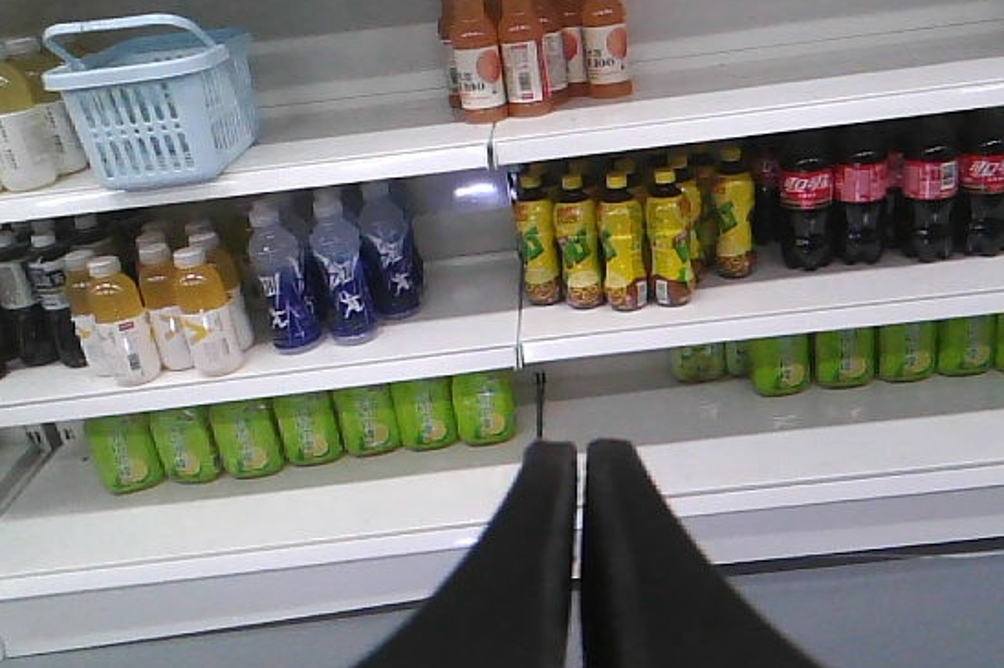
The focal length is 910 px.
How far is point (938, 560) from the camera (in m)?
1.39
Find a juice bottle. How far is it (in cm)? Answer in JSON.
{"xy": [482, 99], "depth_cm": 110.7}
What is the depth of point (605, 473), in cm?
11.1
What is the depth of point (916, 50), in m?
1.40
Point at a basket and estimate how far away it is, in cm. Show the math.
Pixel: (162, 107)
Edge pixels: (68, 110), (252, 90)
Span in pixels = sqrt((252 - 68)^2 + (110 - 90)^2) = 185 px
True span ≈ 24.6 cm
Distance from the camera = focal length * true span / span in pixels = 910 * 24.6 / 185 = 121.0 cm
